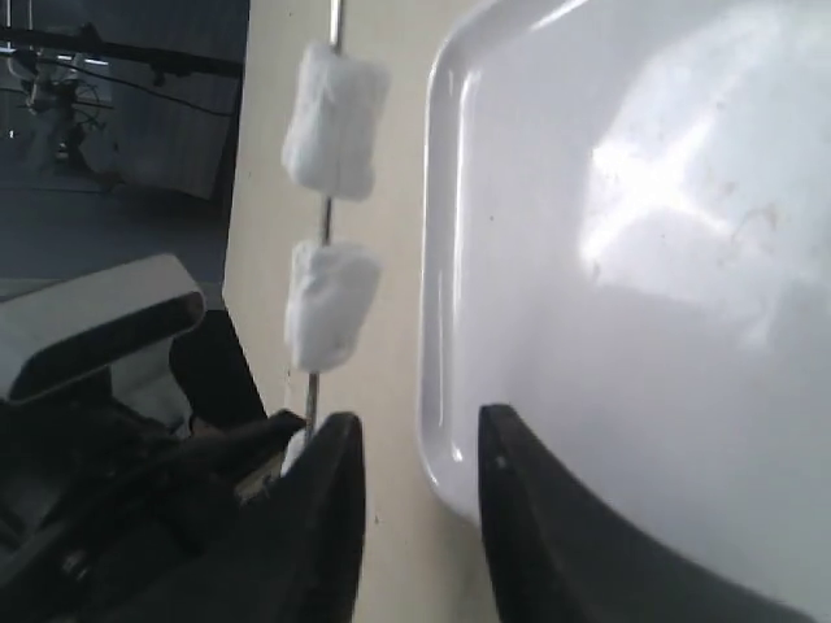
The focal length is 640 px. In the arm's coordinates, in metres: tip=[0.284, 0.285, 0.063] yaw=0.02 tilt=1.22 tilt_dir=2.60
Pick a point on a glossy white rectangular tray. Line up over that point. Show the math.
Glossy white rectangular tray: pixel (675, 326)
Spot straight below the gripper: (721, 454)
Error right in the image ≈ -0.010 m
Error up in the image ≈ 0.031 m
Image right, in the arm's axes = (cos(yaw), sin(yaw)) = (cos(0.02), sin(0.02)) = (1.000, 0.020)
Image up, in the arm's axes = (-sin(yaw), cos(yaw)) = (-0.020, 1.000)
Move = error right × image right + error up × image up = -0.010 × (1.000, 0.020) + 0.031 × (-0.020, 1.000) = (-0.011, 0.031) m
Target = tip + move = (0.284, 0.285) + (-0.011, 0.031) = (0.273, 0.316) m
Length of the move = √((-0.011)² + 0.031²) = 0.033 m
Lined up before moving (within 0.02 m)? 0.033 ≥ 0.02, so no
